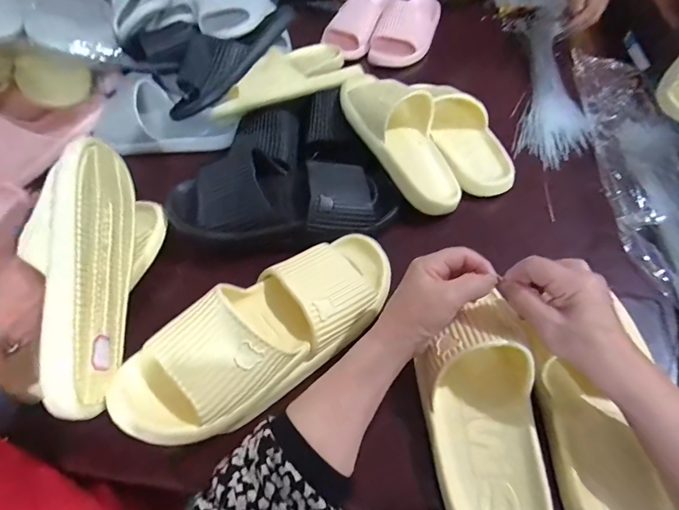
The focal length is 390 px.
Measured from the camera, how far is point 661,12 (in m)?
0.64

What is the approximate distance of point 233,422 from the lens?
35.2 cm

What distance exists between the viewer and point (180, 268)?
0.57 meters

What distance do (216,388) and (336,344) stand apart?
0.12 m

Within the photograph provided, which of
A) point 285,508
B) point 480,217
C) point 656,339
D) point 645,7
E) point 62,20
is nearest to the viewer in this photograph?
point 285,508

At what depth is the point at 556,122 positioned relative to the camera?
1.997 feet

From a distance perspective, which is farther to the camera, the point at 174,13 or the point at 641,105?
the point at 174,13

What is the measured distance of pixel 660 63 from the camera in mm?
666

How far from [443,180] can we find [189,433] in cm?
41.1

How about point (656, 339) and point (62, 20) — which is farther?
point (62, 20)

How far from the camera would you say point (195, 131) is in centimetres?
66.4

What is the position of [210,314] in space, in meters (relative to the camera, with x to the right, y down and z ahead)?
(-0.115, 0.053, 0.348)

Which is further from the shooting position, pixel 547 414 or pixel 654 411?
pixel 547 414

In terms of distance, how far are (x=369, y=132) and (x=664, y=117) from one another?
39.6 cm

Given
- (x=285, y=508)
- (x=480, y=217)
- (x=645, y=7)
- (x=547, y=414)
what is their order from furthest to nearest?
(x=645, y=7), (x=480, y=217), (x=547, y=414), (x=285, y=508)

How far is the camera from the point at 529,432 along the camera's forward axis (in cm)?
33.7

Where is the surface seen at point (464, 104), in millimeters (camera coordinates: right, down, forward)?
(192, -231, 601)

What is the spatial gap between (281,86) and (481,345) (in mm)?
454

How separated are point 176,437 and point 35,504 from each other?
0.510ft

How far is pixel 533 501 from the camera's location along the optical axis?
315 millimetres

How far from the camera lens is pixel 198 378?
33.4cm

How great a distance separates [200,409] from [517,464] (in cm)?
27.3

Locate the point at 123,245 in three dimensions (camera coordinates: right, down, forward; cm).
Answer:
(-22.0, -1.0, 39.9)
